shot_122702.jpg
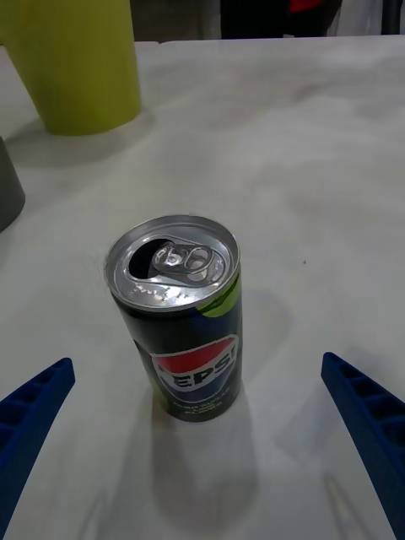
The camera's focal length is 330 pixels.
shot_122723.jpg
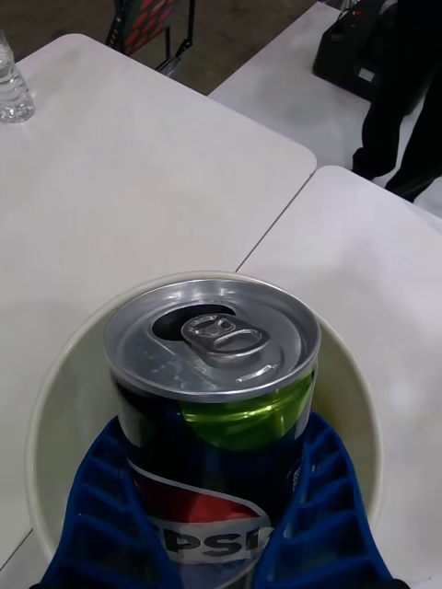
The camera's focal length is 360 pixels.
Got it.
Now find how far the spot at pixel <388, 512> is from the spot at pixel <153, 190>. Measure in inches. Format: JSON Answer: {"result_in": 20.9}
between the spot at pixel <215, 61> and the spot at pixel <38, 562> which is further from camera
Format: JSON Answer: {"result": "spot at pixel <215, 61>"}
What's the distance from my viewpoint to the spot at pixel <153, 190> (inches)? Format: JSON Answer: {"result_in": 22.5}
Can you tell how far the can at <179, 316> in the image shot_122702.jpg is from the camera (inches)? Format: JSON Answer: {"result_in": 4.5}
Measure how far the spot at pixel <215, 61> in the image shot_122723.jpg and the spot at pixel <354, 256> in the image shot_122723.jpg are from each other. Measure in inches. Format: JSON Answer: {"result_in": 74.8}
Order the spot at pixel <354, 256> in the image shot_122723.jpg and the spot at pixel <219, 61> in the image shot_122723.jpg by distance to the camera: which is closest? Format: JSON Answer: {"result": "spot at pixel <354, 256> in the image shot_122723.jpg"}
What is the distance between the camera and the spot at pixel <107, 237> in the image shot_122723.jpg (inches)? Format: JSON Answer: {"result_in": 20.9}
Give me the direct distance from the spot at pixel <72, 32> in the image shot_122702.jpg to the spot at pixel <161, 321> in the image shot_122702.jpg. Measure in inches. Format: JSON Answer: {"result_in": 17.0}
